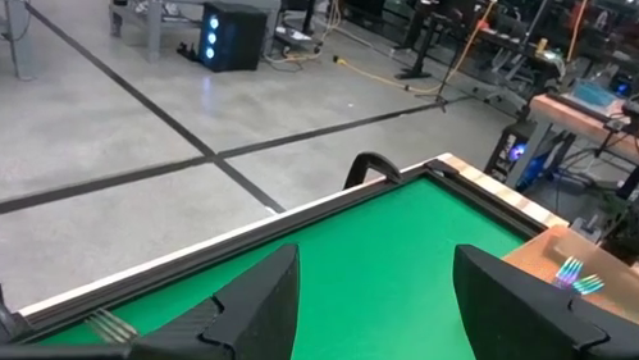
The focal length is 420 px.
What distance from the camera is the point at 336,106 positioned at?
3.379m

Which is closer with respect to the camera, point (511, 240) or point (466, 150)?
point (511, 240)

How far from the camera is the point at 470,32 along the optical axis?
399.3 centimetres

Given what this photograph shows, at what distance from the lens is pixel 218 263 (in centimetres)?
50.9

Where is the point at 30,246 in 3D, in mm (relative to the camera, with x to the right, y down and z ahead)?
(-1030, 238, 1514)

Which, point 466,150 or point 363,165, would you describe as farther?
point 466,150

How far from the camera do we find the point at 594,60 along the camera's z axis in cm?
379.1

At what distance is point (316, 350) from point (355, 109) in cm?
310.0

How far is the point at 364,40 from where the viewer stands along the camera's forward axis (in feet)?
17.964

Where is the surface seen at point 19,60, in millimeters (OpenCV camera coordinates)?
(-1727, -686, 2482)

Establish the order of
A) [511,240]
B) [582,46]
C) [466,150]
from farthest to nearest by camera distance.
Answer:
[582,46] > [466,150] > [511,240]

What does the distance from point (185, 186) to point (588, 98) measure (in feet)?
6.779

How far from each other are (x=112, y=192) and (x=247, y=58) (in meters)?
1.966

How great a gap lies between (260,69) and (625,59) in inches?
126.64

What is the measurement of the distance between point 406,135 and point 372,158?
8.353ft

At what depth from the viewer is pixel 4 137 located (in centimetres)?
201.2

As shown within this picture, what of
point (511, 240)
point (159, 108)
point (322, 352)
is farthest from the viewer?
point (159, 108)

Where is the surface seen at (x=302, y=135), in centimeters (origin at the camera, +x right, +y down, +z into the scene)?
(-10.7, -29.9, 280.5)

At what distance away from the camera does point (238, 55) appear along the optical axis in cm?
341.1

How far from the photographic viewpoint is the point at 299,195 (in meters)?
2.195

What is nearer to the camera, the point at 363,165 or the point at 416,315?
the point at 416,315

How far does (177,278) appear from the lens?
18.55 inches

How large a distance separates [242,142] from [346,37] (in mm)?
3400
